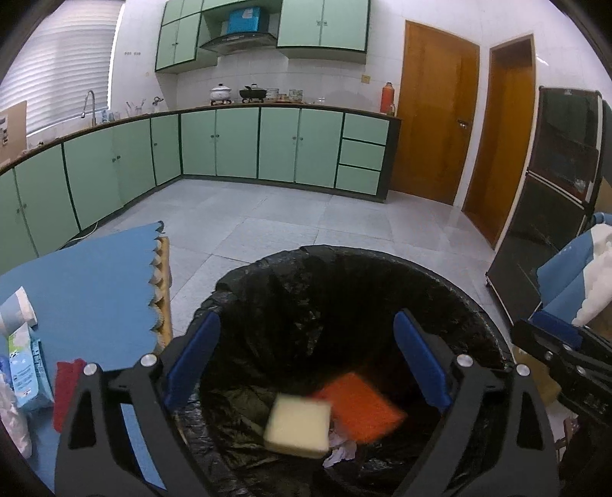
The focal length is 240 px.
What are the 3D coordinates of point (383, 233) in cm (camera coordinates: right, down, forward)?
(50.7, -11.2, 153.8)

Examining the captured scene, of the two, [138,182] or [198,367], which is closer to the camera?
[198,367]

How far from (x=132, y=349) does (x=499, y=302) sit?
61.43 inches

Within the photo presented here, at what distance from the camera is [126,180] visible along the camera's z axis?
1488mm

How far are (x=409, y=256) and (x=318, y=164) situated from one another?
113.6 cm

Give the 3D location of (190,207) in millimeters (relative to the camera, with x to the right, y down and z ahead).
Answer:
(-921, -336, 1654)

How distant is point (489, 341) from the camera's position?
0.644 ft

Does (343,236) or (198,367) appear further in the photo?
(343,236)

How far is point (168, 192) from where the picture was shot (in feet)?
6.283

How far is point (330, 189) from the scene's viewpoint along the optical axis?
2060 mm

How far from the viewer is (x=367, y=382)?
322 mm

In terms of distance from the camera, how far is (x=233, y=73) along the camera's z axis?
204.1 centimetres

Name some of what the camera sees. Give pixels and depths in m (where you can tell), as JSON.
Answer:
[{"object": "black cabinet", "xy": [552, 194]}, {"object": "orange sponge", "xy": [359, 405], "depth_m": 0.283}, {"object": "black bag", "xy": [344, 263], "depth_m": 0.306}, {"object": "pale yellow sponge", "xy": [298, 424]}, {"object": "blue cover", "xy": [77, 287]}]

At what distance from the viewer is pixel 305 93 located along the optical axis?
208.3 cm

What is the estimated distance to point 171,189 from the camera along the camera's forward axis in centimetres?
200.1

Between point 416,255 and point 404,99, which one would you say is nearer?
point 416,255

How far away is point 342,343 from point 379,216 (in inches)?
61.42

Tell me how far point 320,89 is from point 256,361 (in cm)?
254.9
